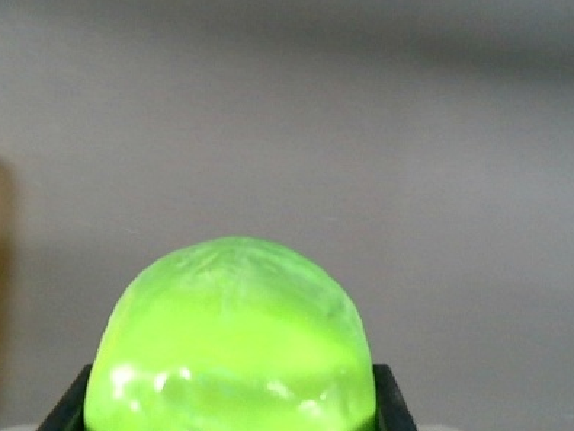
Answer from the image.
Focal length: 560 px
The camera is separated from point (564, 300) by 54.3 centimeters.
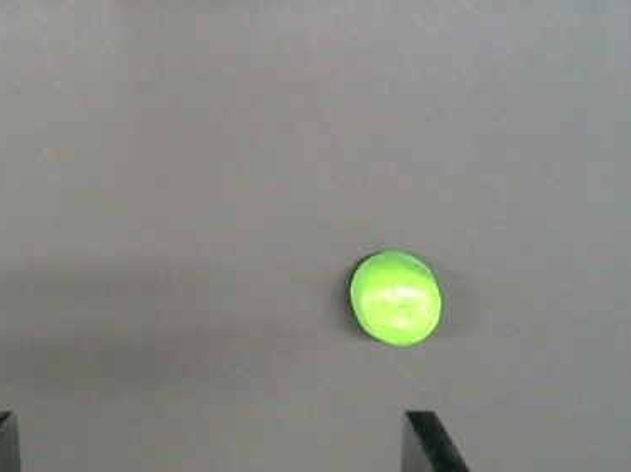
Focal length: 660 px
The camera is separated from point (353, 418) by 64.3 centimeters.
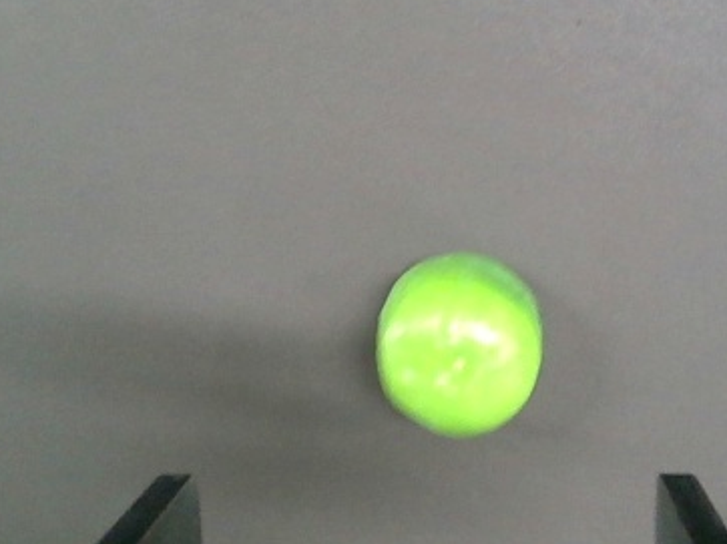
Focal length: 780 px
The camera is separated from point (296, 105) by 37.3 centimeters.
